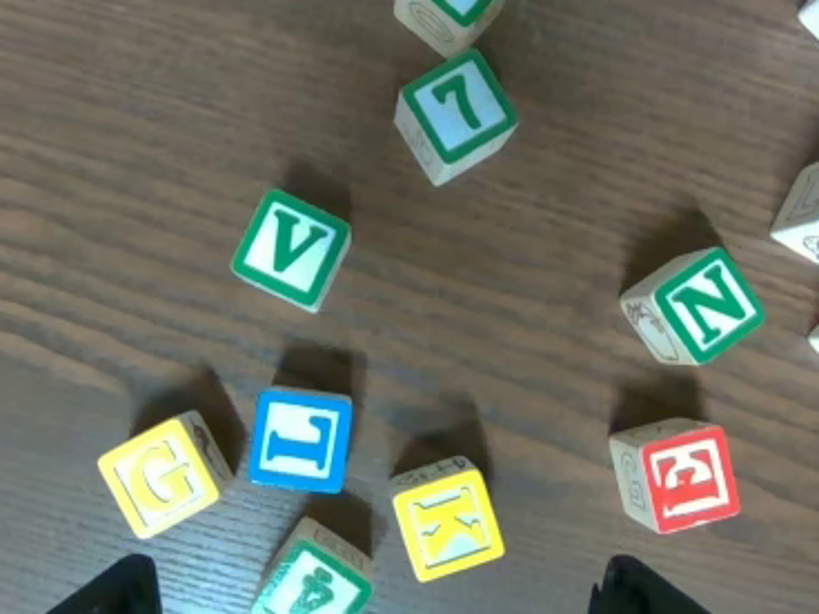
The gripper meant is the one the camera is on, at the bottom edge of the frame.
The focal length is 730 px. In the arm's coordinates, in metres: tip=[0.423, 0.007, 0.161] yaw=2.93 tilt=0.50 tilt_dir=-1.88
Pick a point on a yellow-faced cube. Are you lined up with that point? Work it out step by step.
Yellow-faced cube: pixel (168, 472)
Spot straight below the gripper: (344, 466)
Offset right in the image ≈ -0.057 m
Offset up in the image ≈ -0.003 m
Image right, in the arm's axes = (cos(yaw), sin(yaw)) = (cos(2.93), sin(2.93)) = (-0.978, 0.210)
Image up, in the arm's axes = (-sin(yaw), cos(yaw)) = (-0.210, -0.978)
Move = offset right * image right + offset up * image up = -0.057 * (-0.978, 0.210) + (-0.003) * (-0.210, -0.978) = (0.056, -0.009) m
Goal = tip + move = (0.423, 0.007) + (0.056, -0.009) = (0.479, -0.002) m
Length of the move = sqrt(0.056^2 + (-0.009)^2) = 0.057 m
Lined up (within 0.02 m)? 0.057 >= 0.02, so no
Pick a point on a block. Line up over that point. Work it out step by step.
Block: pixel (459, 123)
Spot straight below the gripper: (344, 466)
Offset right in the image ≈ 0.035 m
Offset up in the image ≈ 0.112 m
Image right, in the arm's axes = (cos(yaw), sin(yaw)) = (cos(2.93), sin(2.93)) = (-0.978, 0.210)
Image up, in the arm's axes = (-sin(yaw), cos(yaw)) = (-0.210, -0.978)
Move = offset right * image right + offset up * image up = 0.035 * (-0.978, 0.210) + 0.112 * (-0.210, -0.978) = (-0.058, -0.102) m
Goal = tip + move = (0.423, 0.007) + (-0.058, -0.102) = (0.365, -0.095) m
Length of the move = sqrt((-0.058)^2 + (-0.102)^2) = 0.117 m
Lined up to begin with (within 0.02 m)? 0.117 >= 0.02, so no
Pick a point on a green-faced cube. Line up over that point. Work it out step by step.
Green-faced cube: pixel (691, 308)
Spot straight below the gripper: (344, 466)
Offset right in the image ≈ 0.112 m
Offset up in the image ≈ 0.053 m
Image right, in the arm's axes = (cos(yaw), sin(yaw)) = (cos(2.93), sin(2.93)) = (-0.978, 0.210)
Image up, in the arm's axes = (-sin(yaw), cos(yaw)) = (-0.210, -0.978)
Move = offset right * image right + offset up * image up = 0.112 * (-0.978, 0.210) + 0.053 * (-0.210, -0.978) = (-0.121, -0.028) m
Goal = tip + move = (0.423, 0.007) + (-0.121, -0.028) = (0.302, -0.021) m
Length of the move = sqrt((-0.121)^2 + (-0.028)^2) = 0.124 m
Lined up to begin with (within 0.02 m)? 0.124 >= 0.02, so no
